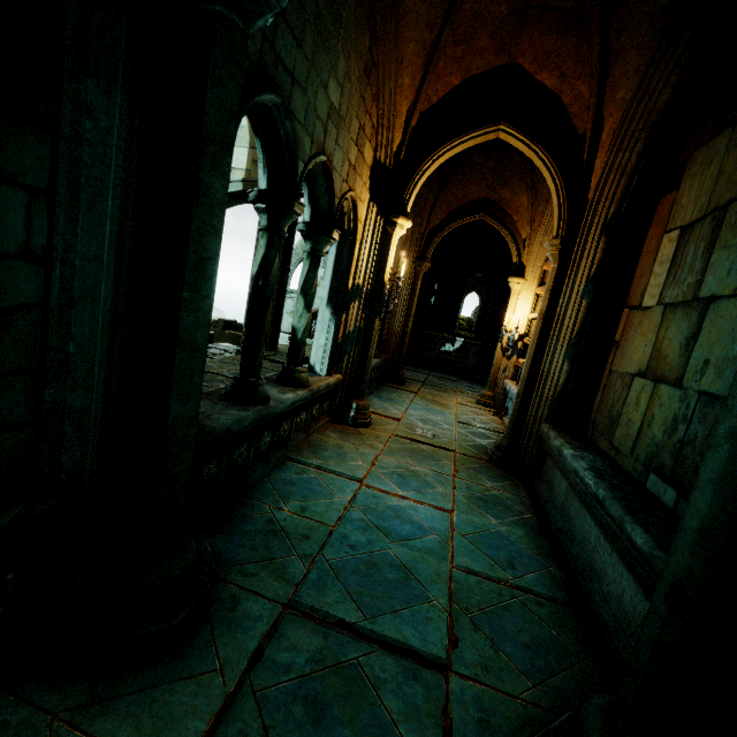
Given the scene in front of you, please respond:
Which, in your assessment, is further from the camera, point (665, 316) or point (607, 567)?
point (665, 316)

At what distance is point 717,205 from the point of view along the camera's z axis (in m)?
3.11

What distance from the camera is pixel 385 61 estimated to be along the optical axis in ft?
14.1

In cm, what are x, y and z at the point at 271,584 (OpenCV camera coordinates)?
(-63, 141, 240)

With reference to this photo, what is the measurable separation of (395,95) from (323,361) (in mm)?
3495

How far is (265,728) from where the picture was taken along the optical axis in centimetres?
164

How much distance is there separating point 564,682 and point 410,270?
8.32 m

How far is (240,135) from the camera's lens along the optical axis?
9953mm

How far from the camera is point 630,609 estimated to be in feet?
8.03

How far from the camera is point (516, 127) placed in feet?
16.0

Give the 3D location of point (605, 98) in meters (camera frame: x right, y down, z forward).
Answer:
(2.76, -3.15, 4.30)

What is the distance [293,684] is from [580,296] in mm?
4851

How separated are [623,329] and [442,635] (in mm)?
3885

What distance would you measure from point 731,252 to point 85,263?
13.6ft

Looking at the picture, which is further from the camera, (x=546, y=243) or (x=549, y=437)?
(x=546, y=243)

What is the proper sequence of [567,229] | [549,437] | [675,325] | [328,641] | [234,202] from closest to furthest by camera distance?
[328,641]
[675,325]
[549,437]
[567,229]
[234,202]

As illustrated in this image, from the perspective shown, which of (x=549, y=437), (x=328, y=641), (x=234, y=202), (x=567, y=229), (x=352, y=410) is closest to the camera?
(x=328, y=641)

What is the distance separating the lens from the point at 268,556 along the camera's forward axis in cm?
264

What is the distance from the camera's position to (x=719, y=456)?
1.33m

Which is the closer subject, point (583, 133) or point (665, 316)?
point (665, 316)

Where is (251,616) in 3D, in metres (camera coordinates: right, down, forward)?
(-0.68, 1.44, 2.14)

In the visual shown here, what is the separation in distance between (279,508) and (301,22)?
3.81 meters

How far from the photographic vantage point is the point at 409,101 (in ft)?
15.9
